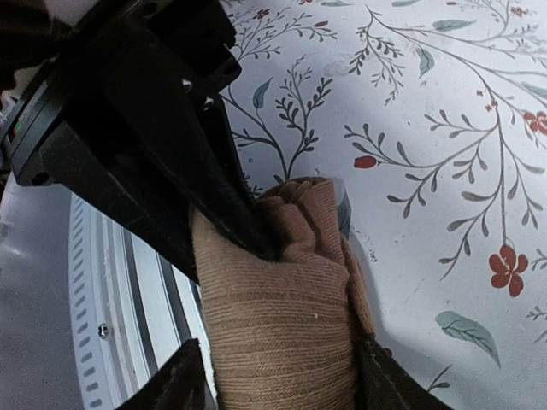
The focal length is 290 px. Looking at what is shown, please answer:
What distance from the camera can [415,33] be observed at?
14.8 cm

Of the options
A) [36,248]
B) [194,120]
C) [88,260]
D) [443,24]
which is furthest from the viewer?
[36,248]

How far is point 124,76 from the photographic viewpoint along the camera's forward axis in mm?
67

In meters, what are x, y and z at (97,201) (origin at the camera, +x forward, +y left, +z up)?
(0.077, 0.053, 0.001)

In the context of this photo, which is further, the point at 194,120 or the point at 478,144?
the point at 478,144

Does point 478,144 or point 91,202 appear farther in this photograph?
point 478,144

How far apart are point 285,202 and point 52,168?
0.083 metres

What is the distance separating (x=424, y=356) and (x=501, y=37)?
0.179 metres

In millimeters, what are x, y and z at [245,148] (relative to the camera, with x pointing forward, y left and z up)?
(166, 17, 32)

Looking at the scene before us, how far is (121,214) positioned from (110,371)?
5.12 inches

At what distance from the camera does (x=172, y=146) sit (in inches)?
2.95

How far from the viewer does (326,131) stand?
14.6cm

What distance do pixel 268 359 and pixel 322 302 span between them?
23 millimetres

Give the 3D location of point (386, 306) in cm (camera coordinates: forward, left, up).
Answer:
(9.9, -4.2, -3.9)

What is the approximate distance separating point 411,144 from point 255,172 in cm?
8.1

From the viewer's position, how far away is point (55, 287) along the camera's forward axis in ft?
0.674

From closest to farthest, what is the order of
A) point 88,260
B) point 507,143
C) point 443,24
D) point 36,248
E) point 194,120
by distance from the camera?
1. point 194,120
2. point 507,143
3. point 443,24
4. point 88,260
5. point 36,248

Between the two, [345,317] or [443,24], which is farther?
[443,24]

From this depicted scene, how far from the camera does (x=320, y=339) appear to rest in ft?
0.241

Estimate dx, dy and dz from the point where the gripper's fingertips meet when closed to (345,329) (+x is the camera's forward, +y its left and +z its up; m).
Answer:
(-0.010, -0.021, 0.013)

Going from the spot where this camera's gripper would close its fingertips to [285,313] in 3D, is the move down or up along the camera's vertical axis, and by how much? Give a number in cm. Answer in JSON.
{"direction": "up", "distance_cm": 2.4}

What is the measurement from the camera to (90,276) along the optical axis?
0.185 meters

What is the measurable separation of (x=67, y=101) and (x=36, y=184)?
0.127ft

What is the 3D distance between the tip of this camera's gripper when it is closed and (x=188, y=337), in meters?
0.059

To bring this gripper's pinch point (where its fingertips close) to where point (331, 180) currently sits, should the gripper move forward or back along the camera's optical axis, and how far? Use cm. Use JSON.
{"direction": "forward", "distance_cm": 3.4}

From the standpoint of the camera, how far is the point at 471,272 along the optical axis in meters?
0.089

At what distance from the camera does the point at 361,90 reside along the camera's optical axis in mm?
147
